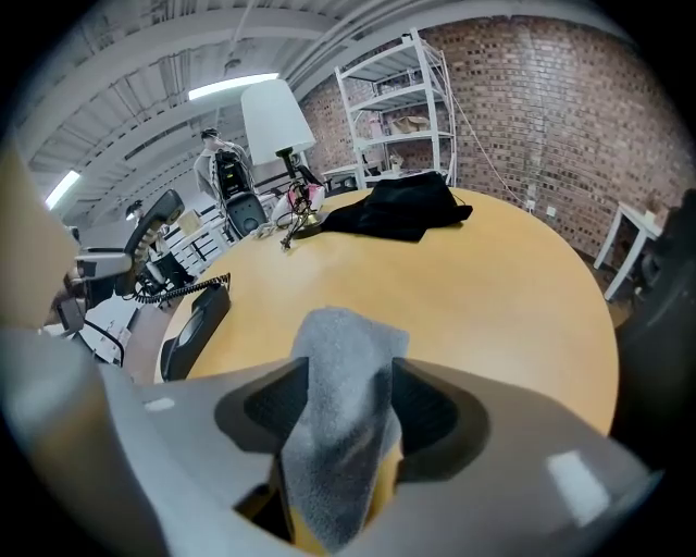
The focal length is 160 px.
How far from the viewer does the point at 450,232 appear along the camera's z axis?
28.7cm

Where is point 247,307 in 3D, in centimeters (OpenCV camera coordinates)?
(-17.7, 5.0, 25.5)

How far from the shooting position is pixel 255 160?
29.9 cm

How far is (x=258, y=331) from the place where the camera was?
0.683 ft

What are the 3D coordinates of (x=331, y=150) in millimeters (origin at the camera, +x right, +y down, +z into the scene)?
(-366, -2572, 2786)

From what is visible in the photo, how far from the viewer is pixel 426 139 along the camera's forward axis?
1.56m

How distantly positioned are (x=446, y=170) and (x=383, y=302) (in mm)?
2184

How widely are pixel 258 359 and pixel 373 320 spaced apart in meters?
0.15

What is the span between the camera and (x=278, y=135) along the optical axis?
0.26 meters

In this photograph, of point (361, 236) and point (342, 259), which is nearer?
point (342, 259)

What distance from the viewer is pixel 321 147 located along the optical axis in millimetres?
2895

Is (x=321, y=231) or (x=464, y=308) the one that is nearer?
(x=464, y=308)

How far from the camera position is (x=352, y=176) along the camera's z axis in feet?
7.16

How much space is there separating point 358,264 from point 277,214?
439 millimetres

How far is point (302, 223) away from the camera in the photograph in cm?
42.6

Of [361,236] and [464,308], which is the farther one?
[361,236]

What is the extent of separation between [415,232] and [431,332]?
0.20m
